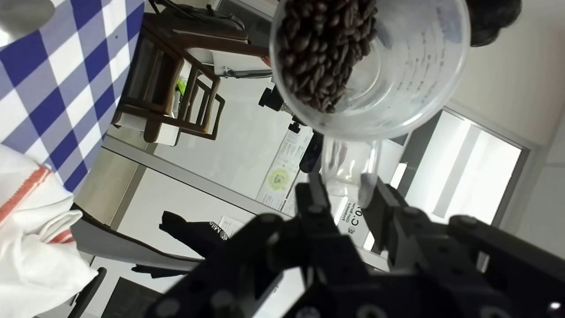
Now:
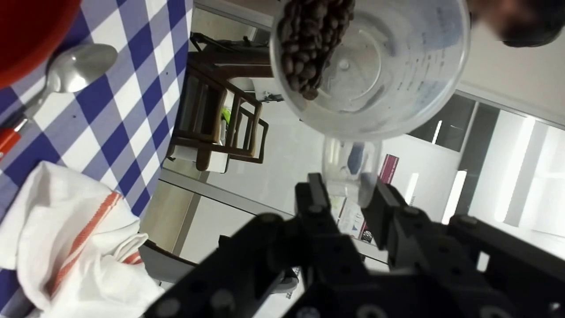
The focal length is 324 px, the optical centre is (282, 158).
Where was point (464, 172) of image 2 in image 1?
[404, 165]
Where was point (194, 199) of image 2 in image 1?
[139, 171]
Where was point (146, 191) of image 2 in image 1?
[84, 164]
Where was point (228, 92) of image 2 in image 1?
[186, 62]
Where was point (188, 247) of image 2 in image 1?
[128, 220]
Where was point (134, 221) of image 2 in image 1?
[67, 197]
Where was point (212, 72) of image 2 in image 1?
[169, 39]
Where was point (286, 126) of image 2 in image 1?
[242, 104]
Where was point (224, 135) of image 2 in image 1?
[177, 107]
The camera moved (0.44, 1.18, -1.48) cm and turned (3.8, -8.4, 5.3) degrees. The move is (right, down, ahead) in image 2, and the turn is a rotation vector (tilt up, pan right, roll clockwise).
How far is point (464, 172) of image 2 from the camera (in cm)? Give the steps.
Match in image 1: (404, 165)
Lens distortion: small
Corrected for the turn = (404, 165) rotated by (-3.8, 8.4, -5.3) degrees = (463, 173)
Shift in x = 463 − 464 = -1 px, too small to triangulate
Depth by eye ≈ 288.8 cm
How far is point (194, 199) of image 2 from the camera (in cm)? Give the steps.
Match in image 1: (139, 171)
Lens distortion: small
Corrected for the turn = (139, 171) rotated by (-3.8, 8.4, -5.3) degrees = (195, 202)
Shift in y = 202 − 199 = 3 px, too small to triangulate
Depth by eye ≈ 268.5 cm
